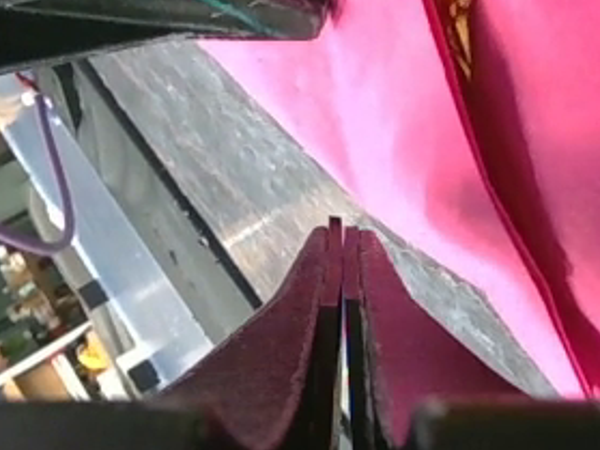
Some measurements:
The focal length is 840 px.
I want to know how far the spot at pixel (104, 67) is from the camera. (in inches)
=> 15.1 in
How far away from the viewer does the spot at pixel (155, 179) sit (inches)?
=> 16.2 in
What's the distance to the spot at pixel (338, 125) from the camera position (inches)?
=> 6.9 in
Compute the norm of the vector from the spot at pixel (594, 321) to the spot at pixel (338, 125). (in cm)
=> 6.6 cm
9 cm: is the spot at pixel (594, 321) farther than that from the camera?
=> yes
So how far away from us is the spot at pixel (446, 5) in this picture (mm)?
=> 125 mm
